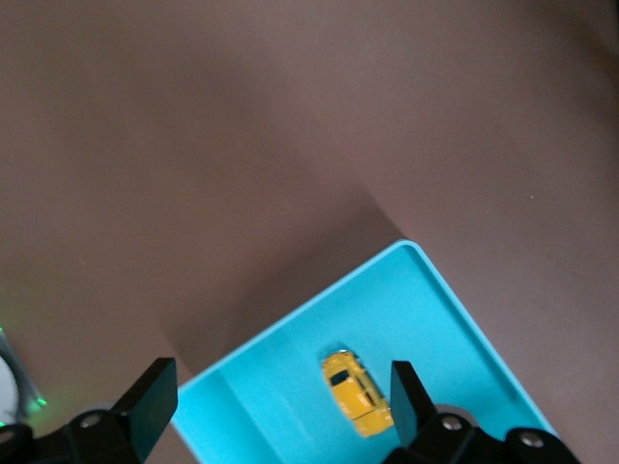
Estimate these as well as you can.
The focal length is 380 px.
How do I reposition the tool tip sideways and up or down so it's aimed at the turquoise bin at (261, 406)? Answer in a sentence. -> The gripper is lined up with the turquoise bin once it moves 5.2 cm to the left and 20.2 cm down.
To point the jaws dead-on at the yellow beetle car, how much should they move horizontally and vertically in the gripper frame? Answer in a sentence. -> Centering the claw on the yellow beetle car means moving it 6.8 cm to the right and 15.6 cm down.
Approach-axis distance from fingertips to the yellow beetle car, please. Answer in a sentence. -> Projected onto the approach axis, the distance from the fingertips to the yellow beetle car comes to 24.1 cm.
